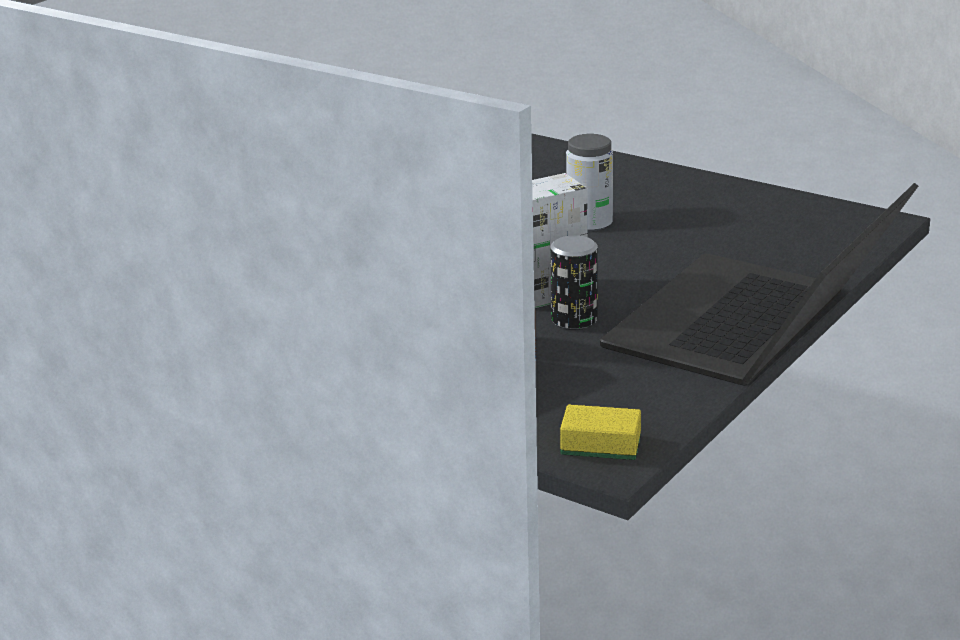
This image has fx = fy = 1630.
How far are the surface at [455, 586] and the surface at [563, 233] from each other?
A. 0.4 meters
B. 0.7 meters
B
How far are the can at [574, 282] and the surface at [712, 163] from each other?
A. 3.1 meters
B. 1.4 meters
A
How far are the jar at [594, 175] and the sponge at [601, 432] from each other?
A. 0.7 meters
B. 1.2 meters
A
